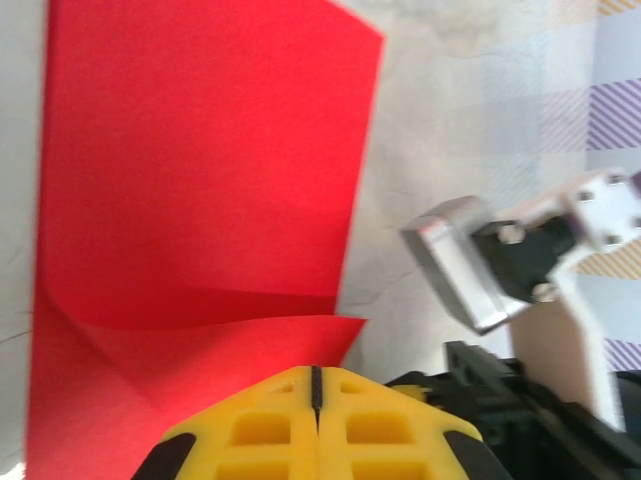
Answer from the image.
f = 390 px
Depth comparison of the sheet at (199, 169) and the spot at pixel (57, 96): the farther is the sheet at (199, 169).
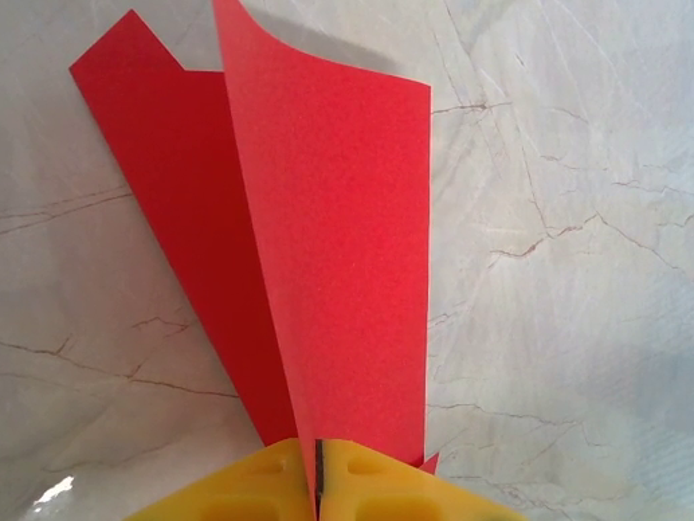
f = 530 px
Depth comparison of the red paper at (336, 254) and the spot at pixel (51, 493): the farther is the red paper at (336, 254).
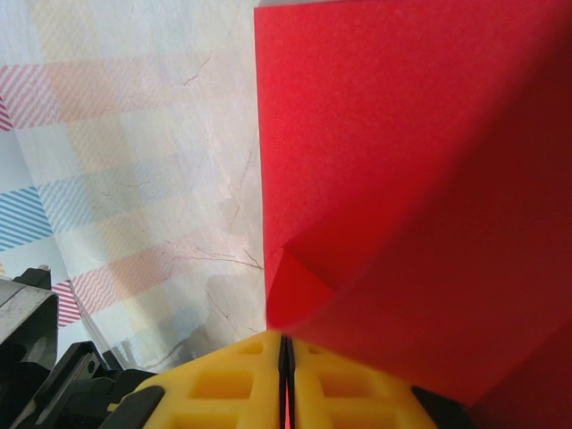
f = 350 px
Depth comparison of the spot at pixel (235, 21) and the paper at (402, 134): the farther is the spot at pixel (235, 21).
